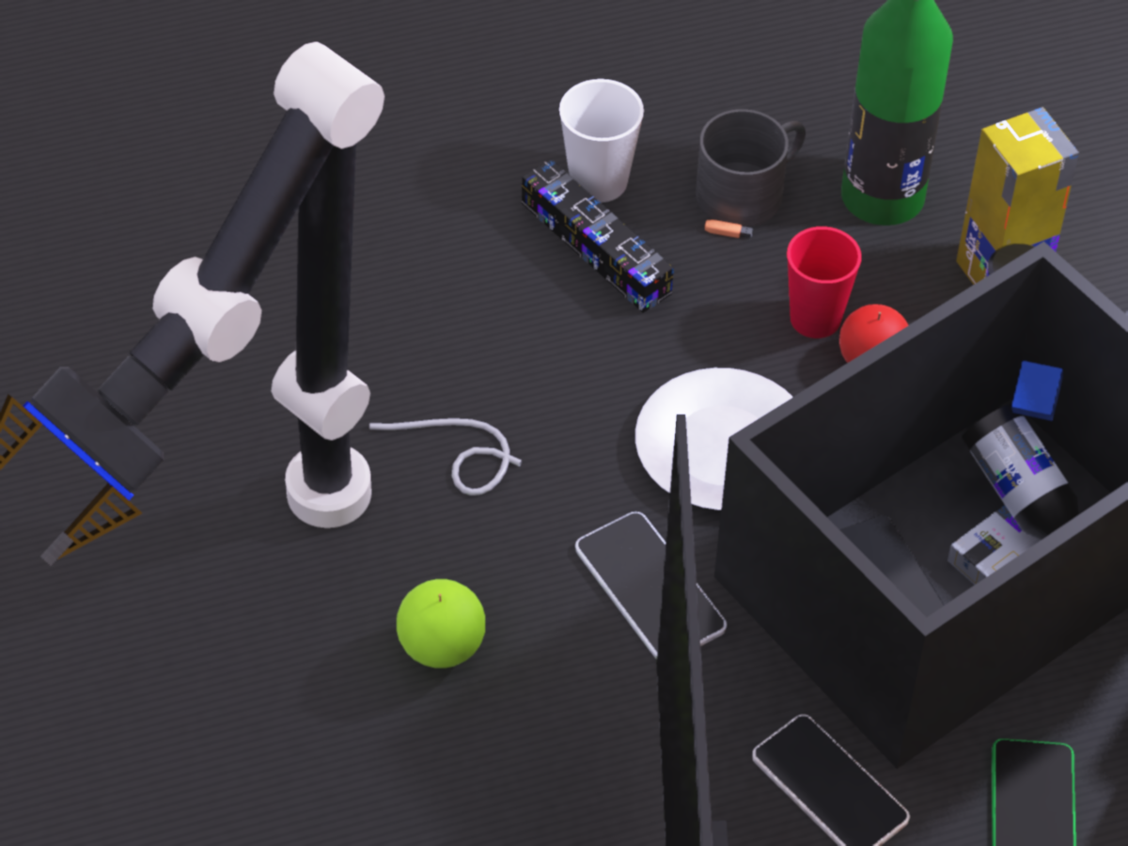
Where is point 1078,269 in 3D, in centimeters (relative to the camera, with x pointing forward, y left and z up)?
(294.7, -52.7, 15.7)

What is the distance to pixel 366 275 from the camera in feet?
9.60

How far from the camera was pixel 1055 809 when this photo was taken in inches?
100.62

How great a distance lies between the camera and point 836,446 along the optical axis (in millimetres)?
2657

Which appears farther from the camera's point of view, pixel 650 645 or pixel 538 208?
pixel 538 208

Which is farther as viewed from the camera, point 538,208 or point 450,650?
point 538,208

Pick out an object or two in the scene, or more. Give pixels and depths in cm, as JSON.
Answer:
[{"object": "plug", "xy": [728, 228], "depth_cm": 295.8}, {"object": "cup", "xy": [601, 135], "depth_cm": 299.8}]

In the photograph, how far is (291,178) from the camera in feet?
7.71

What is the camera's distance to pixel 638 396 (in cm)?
283.8

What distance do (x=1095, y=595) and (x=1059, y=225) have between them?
1.407ft

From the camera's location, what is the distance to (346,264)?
8.156ft

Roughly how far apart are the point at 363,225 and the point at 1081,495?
78.2 cm

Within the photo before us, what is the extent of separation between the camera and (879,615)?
2.46m

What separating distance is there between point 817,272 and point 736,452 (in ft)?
1.32

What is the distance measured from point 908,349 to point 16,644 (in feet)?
2.83

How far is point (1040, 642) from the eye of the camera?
2.60 m

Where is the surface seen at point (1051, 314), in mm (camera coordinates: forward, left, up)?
(2704, -458, 102)

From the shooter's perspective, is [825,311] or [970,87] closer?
[825,311]
